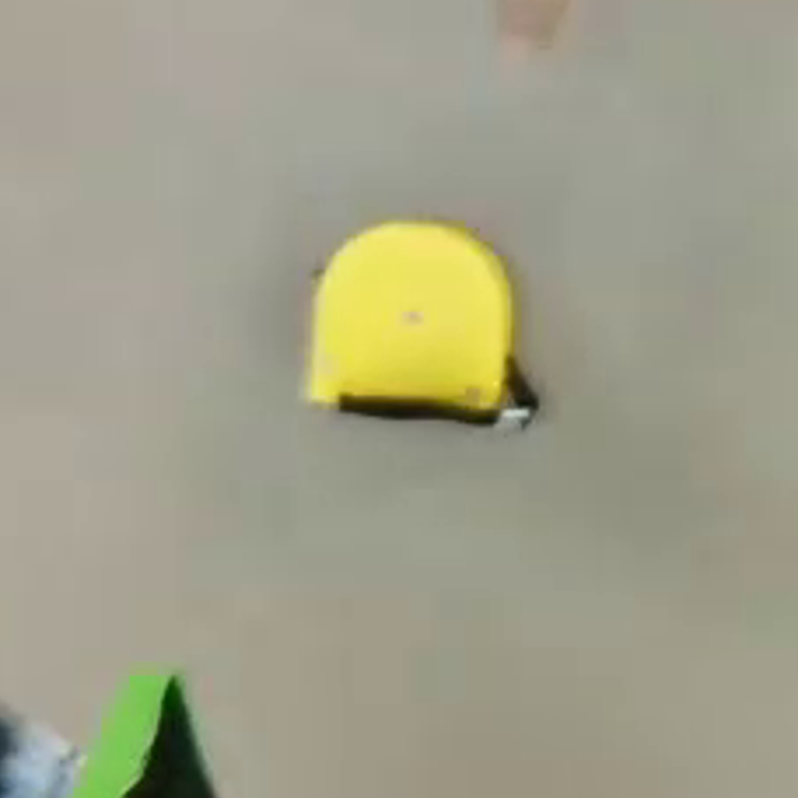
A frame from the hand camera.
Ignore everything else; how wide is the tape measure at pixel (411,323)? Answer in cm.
approx. 6.0 centimeters
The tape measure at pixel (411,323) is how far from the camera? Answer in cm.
approx. 36.9 centimeters
